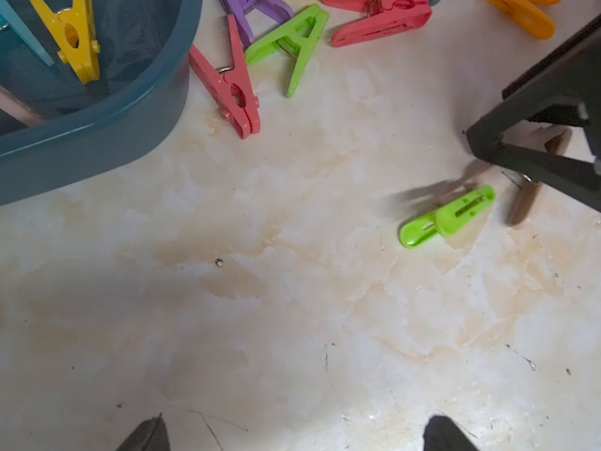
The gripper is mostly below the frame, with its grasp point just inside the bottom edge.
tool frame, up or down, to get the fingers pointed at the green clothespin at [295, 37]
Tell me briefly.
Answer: It's up in the gripper's frame.
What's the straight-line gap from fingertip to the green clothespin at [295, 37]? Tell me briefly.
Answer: 16.6 centimetres, roughly.
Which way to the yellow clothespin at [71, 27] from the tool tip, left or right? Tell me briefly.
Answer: The answer is left.
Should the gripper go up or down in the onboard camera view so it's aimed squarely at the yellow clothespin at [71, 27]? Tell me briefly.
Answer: Up in the wrist-cam view.
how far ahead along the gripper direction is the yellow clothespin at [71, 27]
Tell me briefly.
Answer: 12.8 centimetres along the approach axis.
